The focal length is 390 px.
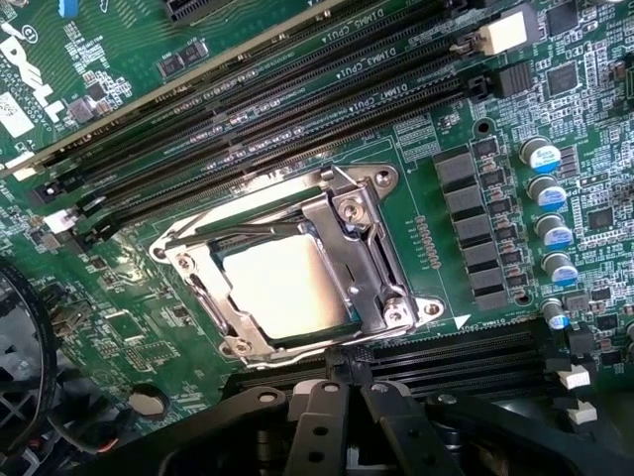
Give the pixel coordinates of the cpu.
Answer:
(281, 290)

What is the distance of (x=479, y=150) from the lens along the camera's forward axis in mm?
117

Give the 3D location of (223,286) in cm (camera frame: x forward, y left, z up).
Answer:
(15.3, 3.7, -1.7)

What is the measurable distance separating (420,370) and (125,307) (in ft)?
0.45

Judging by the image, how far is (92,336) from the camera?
0.20 metres

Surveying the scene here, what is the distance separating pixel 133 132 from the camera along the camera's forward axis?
0.434ft

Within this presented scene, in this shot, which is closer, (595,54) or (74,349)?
(595,54)

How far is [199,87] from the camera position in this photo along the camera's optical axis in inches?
4.73

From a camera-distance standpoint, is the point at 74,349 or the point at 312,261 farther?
the point at 74,349

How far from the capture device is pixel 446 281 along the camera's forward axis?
0.14 m

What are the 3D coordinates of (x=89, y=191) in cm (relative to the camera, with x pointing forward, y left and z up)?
(14.7, 8.6, 1.9)

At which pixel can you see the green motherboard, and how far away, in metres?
(129, 327), 0.188 metres

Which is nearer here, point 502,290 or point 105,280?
point 502,290

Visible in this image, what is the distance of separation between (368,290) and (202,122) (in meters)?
0.08

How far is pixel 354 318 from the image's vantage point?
0.15 metres

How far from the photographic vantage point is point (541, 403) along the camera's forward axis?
0.16m

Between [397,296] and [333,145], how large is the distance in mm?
61

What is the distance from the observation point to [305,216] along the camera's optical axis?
131mm

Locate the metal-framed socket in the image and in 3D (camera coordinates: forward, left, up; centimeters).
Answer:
(372, 233), at (13.3, -1.9, 0.3)

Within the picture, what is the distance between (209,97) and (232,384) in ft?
0.43
